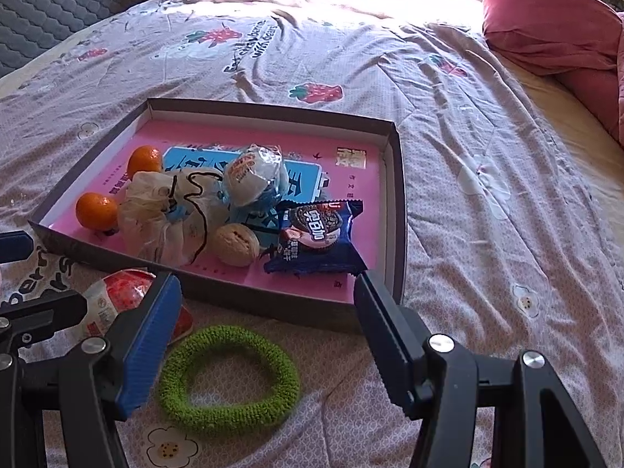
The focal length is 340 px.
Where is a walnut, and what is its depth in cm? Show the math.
Position in the image: (238, 244)
Opposite edges: (217, 239), (260, 252)
Span in pixels = √((260 - 217)² + (252 - 239)²) = 45 px
Actual span ≈ 3.1 cm
Depth = focal length · actual span / span in pixels = 340 · 3.1 / 45 = 23.4 cm
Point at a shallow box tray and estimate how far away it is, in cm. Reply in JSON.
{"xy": [394, 201], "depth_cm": 27.4}
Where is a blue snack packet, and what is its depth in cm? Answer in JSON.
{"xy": [317, 237], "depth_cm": 22.5}
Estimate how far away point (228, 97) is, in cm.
45.4
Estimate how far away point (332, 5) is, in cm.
77.0
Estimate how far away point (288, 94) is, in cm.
45.4
